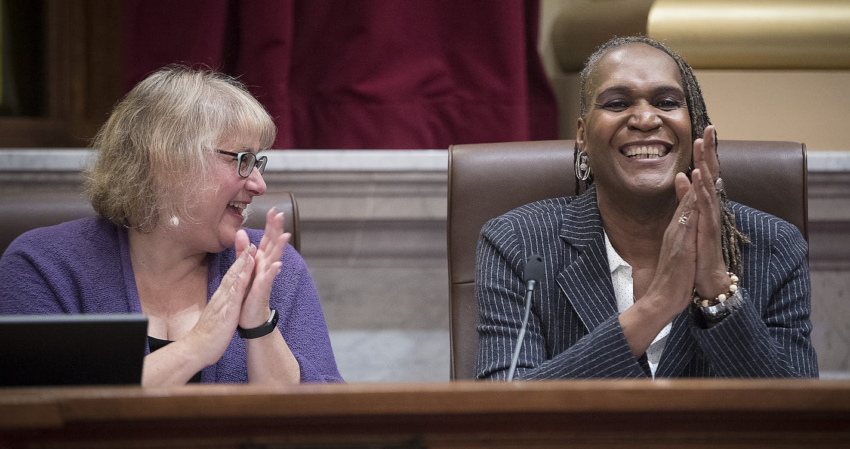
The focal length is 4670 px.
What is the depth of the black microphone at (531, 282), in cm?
569.0
